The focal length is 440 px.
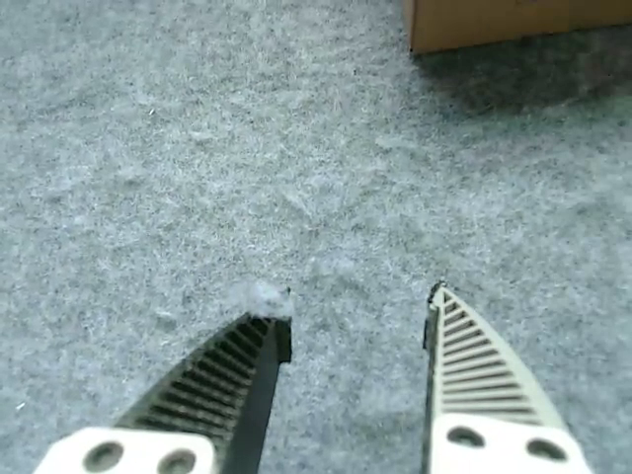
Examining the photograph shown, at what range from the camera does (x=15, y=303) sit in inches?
6.88

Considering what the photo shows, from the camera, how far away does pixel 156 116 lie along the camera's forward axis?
184mm

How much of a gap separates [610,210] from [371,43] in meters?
0.10

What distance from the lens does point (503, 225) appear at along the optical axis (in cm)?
14.9

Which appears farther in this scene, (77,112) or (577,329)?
(77,112)

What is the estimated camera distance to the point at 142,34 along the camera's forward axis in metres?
0.20

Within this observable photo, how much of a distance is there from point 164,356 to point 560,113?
0.532 feet

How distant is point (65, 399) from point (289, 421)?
8.3cm

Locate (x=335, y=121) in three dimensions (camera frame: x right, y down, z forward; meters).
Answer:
(0.007, -0.044, 0.169)

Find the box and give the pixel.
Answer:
[484,20]

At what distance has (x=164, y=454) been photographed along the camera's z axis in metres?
0.07

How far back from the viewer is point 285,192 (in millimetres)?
165

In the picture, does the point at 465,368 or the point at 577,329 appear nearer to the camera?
the point at 465,368

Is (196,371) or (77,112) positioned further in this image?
(77,112)

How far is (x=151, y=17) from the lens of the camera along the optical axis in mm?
198

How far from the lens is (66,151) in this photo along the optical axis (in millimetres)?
189

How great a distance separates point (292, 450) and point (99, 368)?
0.08m

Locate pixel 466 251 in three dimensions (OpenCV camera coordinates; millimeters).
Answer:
(50, 5, 149)
